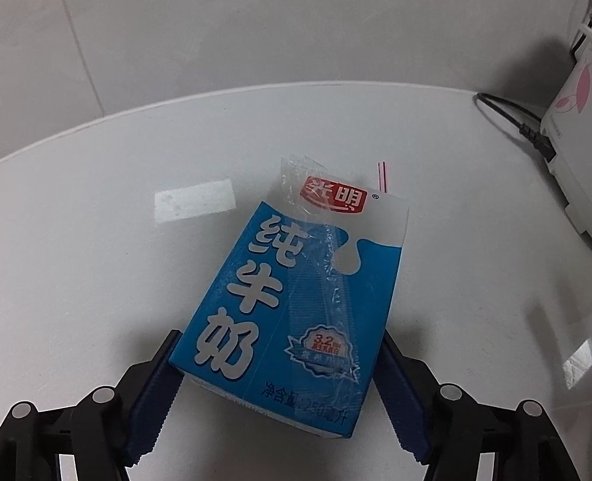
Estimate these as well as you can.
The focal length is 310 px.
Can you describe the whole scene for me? A blue and white milk carton with Chinese lettering lies on a white surface with a curved back edge, in front of a grey wall. Black gripper fingers reach in from the bottom corners, and a strip of clear tape seems to be stuck on the surface to the left of the carton. On the right is part of a white object with a pink floral design and a black cable beside it.
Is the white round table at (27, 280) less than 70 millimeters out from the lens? No.
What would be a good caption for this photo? A blue and white carton of pure milk lies on a white surface between two black gripper fingers.
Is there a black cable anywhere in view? Yes, at the upper right.
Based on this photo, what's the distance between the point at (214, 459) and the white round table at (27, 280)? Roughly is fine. Roughly 159 millimeters.
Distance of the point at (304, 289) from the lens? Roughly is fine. Roughly 107 millimeters.
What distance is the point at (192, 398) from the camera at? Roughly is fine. Roughly 129 millimeters.
